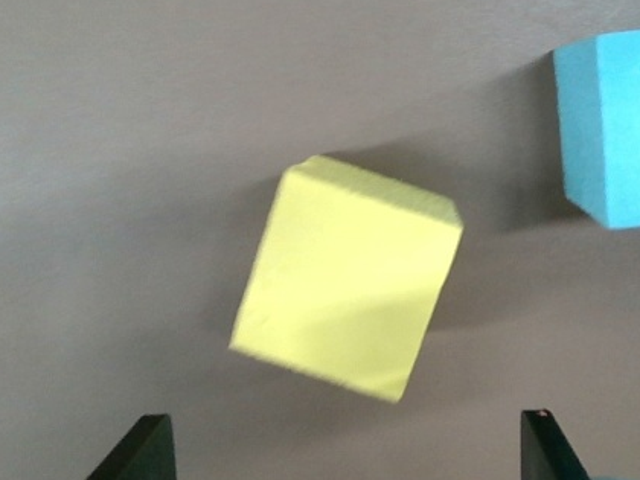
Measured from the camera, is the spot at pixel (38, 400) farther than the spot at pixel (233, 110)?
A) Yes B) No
A
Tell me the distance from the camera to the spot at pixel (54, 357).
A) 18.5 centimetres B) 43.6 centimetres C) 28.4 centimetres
C
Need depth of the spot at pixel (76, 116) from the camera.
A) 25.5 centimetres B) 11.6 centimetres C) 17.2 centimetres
A
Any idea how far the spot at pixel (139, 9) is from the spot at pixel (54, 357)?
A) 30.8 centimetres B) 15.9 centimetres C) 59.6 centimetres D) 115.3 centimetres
B
